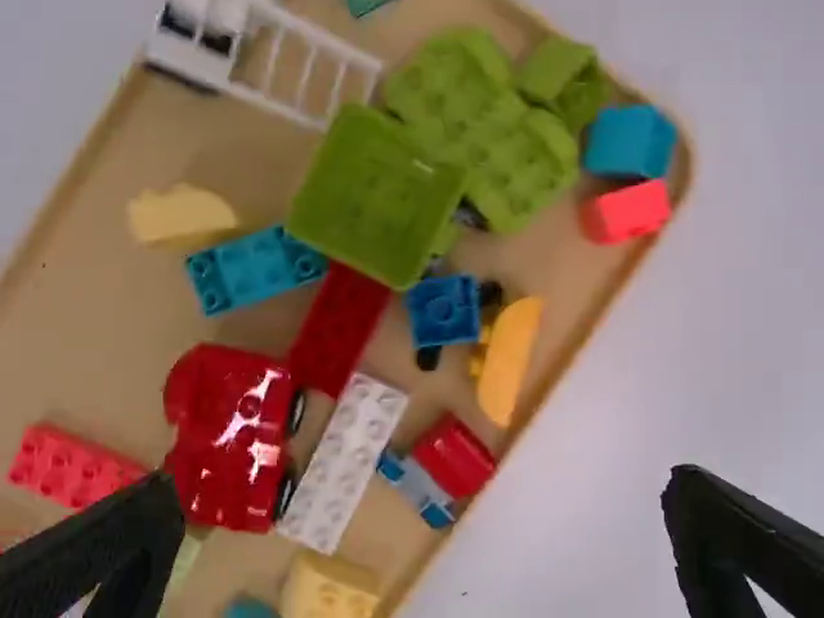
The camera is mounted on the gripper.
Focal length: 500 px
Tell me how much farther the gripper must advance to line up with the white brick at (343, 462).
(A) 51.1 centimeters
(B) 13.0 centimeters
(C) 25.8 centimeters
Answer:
B
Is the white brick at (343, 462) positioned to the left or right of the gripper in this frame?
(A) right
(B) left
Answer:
B
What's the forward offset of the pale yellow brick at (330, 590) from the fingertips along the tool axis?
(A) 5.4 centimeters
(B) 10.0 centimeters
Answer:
B
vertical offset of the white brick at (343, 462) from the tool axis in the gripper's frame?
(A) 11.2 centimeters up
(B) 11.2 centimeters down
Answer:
B
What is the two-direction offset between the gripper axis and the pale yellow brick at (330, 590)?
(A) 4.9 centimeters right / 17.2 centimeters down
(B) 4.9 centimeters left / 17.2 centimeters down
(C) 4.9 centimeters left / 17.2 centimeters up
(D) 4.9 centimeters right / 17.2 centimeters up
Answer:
B
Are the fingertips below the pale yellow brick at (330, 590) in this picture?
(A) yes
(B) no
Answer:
B
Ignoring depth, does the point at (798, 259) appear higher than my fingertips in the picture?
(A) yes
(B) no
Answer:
A
